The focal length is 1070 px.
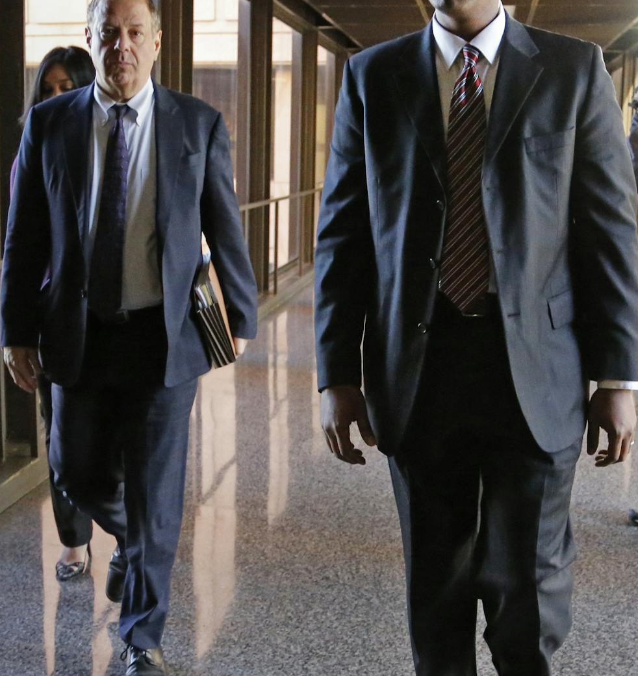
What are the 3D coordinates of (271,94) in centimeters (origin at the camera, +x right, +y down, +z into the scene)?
(-40, -205, 898)

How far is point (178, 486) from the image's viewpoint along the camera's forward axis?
2.55 m

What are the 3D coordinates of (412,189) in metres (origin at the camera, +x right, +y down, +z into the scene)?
(0.16, -0.25, 1.81)

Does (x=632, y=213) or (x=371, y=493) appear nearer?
(x=632, y=213)

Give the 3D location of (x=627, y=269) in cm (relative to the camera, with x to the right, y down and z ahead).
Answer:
(54, -12, 184)

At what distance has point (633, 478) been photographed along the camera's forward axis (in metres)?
4.23

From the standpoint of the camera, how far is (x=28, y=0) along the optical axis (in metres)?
4.38

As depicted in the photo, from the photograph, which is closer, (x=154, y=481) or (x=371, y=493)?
(x=154, y=481)

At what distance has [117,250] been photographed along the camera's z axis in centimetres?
242

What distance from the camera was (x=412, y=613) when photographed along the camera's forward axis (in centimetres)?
198

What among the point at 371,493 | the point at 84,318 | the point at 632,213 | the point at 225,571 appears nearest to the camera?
the point at 632,213

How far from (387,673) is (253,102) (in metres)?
6.85

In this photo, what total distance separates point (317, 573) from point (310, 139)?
27.9 ft

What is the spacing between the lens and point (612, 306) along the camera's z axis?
1.85m

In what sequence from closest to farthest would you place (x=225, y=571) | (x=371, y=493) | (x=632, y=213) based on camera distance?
(x=632, y=213)
(x=225, y=571)
(x=371, y=493)

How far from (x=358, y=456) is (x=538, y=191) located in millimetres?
572

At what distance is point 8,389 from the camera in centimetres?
410

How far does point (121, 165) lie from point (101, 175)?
6 centimetres

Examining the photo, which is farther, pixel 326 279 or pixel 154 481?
pixel 154 481

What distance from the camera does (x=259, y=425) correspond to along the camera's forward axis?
16.5 feet

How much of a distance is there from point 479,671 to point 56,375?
1264 mm

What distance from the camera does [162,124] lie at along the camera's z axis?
247cm

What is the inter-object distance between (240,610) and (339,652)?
1.24ft
